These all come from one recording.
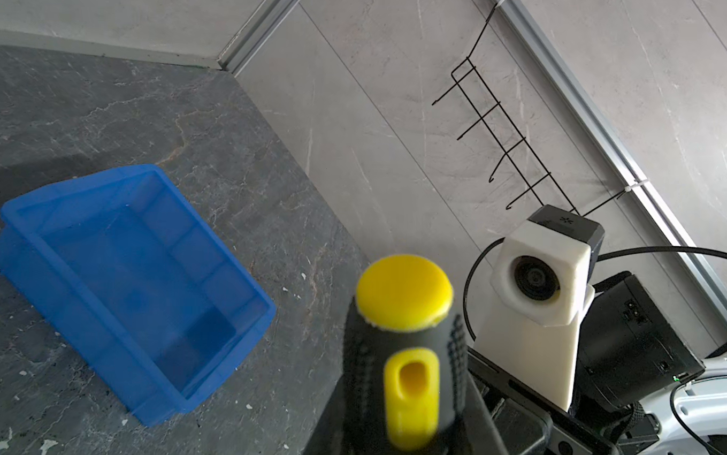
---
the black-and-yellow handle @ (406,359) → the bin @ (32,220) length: 37.5 cm
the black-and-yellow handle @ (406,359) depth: 6.4 cm
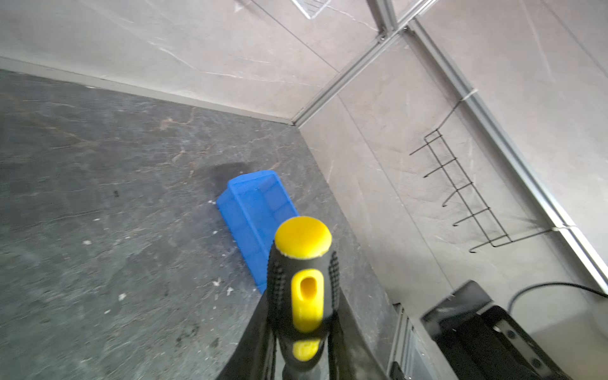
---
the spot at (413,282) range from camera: 72.3 cm
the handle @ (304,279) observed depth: 6.1 cm
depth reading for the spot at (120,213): 27.8 cm
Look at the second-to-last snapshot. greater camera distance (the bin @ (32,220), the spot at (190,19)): the spot at (190,19)
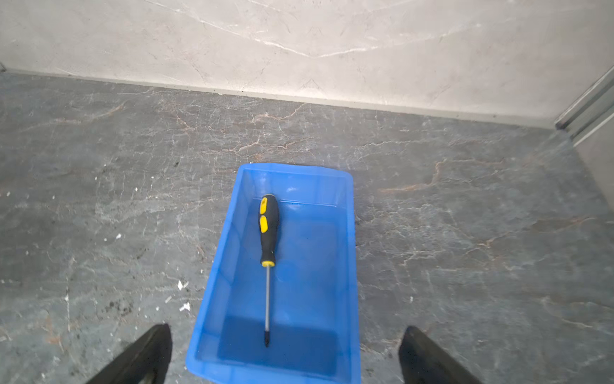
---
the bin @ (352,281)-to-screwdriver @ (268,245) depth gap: 5.6 cm
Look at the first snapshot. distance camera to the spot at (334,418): 7.4 cm
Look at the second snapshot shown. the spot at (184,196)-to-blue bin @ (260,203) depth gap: 11.6 cm
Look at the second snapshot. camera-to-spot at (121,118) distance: 33.9 cm
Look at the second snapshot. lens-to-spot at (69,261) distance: 22.5 cm
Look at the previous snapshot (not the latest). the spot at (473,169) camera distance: 62.4 cm
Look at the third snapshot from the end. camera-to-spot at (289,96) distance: 74.5 cm
